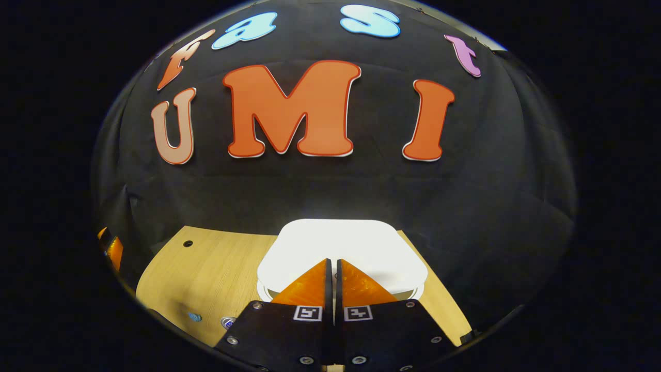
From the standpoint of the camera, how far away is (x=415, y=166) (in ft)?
1.54

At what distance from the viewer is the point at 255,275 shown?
1.334 feet

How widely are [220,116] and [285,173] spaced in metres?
0.27

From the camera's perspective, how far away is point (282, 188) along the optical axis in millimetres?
479

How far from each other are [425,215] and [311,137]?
56.5 centimetres

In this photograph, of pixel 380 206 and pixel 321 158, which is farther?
pixel 380 206

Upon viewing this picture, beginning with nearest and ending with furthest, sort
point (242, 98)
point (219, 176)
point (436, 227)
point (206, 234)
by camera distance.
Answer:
point (242, 98)
point (219, 176)
point (206, 234)
point (436, 227)

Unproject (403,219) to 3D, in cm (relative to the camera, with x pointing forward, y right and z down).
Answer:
(61.3, 28.6, 12.9)

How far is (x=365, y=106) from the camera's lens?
1.162 ft

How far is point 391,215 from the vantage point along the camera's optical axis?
23.31 inches

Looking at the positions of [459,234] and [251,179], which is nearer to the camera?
[251,179]

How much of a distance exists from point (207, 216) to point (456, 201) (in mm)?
1034

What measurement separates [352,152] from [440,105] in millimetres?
324

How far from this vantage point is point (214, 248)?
47.5cm

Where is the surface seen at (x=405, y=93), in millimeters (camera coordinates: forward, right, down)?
(331, 195, -294)

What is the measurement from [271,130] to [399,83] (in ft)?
1.19

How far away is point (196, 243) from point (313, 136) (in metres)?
0.64

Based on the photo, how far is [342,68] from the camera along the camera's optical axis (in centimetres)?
28.6

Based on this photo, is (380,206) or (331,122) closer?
(331,122)

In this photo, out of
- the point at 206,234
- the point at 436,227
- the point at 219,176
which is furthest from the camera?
the point at 436,227

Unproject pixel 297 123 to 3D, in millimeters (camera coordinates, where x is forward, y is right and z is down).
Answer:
(363, -84, -187)

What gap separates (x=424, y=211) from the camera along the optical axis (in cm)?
59.4

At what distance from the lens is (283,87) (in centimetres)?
30.4
